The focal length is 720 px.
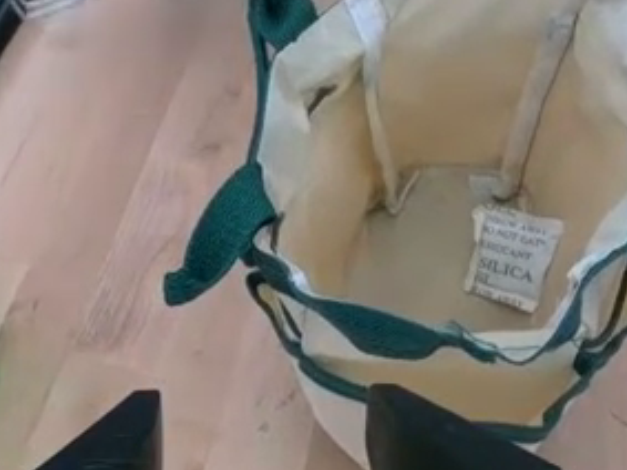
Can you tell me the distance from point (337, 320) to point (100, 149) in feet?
0.996

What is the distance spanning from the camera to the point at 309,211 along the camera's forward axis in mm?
314

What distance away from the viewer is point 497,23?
1.114 ft

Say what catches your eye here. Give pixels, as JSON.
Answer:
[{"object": "bag", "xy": [475, 327]}]

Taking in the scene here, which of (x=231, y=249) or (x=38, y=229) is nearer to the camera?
(x=231, y=249)

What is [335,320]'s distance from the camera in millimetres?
219

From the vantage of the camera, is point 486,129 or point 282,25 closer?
point 282,25

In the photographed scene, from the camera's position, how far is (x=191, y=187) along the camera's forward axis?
44.3 cm

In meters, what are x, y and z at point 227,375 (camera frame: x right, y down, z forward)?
(-0.044, 0.072, 0.361)

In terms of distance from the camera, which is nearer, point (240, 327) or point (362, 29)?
point (362, 29)

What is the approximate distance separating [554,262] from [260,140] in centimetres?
18.0

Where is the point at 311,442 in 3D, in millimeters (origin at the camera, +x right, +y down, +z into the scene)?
(-2, 98, 337)

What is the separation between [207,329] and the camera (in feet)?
1.244

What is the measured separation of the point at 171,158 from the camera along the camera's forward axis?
45.9 centimetres

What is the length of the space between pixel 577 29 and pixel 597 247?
4.96 inches

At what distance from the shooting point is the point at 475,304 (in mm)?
374

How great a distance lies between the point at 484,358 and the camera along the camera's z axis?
0.210 meters

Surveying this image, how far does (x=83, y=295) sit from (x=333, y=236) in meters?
0.150
